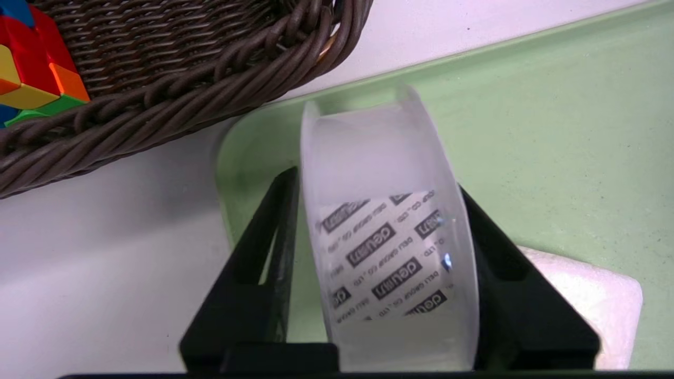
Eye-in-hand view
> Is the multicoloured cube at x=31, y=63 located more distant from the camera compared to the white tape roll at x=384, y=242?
Yes.
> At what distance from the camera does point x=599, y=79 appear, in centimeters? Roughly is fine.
~18 centimeters.
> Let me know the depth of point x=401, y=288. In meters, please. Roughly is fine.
~0.09 meters.
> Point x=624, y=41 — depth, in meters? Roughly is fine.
~0.18 meters.
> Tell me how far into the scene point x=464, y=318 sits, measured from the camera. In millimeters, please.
~92 millimeters.
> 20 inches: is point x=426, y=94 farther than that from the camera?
No.
